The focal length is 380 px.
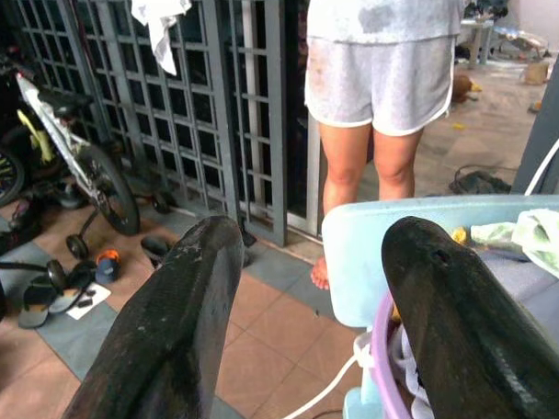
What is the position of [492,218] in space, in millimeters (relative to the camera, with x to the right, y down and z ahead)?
(249, 10, 430)

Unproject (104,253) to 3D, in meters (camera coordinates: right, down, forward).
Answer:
(-0.579, 0.145, 1.243)

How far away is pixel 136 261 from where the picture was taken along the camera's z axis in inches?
50.67

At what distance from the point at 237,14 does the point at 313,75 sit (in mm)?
334

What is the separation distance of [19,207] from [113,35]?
2.422 feet

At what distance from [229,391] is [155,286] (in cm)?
95.6

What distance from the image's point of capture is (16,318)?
1.10m

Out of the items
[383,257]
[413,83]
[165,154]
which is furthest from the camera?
[165,154]

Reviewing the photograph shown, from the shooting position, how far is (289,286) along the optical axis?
3.781ft

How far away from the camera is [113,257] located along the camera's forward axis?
123.1cm

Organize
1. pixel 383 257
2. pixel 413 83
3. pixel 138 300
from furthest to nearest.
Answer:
pixel 413 83 > pixel 383 257 > pixel 138 300

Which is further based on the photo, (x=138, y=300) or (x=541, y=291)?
(x=541, y=291)

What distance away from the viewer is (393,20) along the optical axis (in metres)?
0.74

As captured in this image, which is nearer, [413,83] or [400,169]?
[413,83]

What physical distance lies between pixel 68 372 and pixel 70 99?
0.86 metres

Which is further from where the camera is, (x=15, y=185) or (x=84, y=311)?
(x=15, y=185)

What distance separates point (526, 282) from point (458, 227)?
5.59 inches

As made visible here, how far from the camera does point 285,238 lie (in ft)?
4.17

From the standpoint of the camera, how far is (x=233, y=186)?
50.16 inches

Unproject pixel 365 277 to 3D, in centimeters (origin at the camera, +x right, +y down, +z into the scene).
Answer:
(11.0, 8.7, 47.7)

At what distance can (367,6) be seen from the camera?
0.74m

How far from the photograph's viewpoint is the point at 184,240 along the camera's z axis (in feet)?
0.28

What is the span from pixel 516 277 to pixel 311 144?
2.989ft
